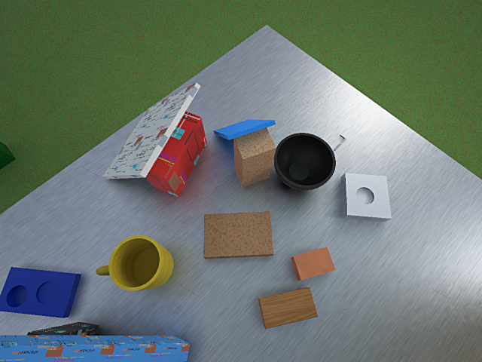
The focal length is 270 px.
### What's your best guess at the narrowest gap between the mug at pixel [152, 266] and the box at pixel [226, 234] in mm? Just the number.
52

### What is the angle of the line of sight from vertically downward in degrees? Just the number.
22

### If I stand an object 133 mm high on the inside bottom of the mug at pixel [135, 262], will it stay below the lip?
no

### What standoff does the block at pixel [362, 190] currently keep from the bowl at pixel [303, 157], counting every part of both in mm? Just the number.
32

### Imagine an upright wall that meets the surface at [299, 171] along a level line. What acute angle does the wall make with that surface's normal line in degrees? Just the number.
0

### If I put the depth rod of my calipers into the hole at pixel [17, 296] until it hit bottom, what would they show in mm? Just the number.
12

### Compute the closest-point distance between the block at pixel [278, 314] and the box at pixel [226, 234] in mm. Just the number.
59

